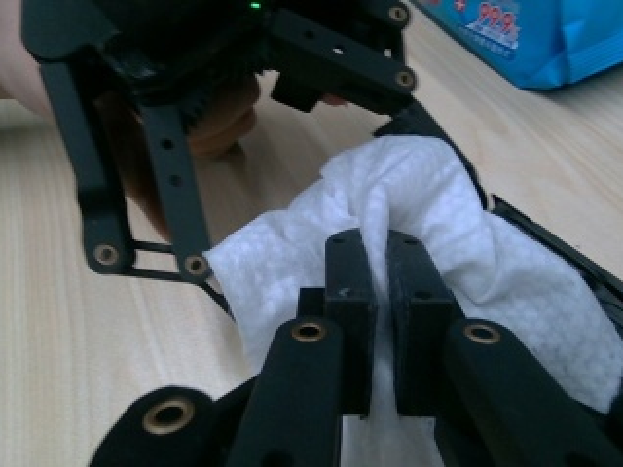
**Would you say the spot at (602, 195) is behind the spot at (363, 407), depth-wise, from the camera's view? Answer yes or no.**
yes

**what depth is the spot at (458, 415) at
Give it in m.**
0.063 m

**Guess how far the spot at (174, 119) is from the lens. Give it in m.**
0.115 m

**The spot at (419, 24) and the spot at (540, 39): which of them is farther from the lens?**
the spot at (419, 24)

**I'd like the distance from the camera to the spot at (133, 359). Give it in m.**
0.158 m

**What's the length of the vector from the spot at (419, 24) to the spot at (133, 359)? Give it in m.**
0.235 m

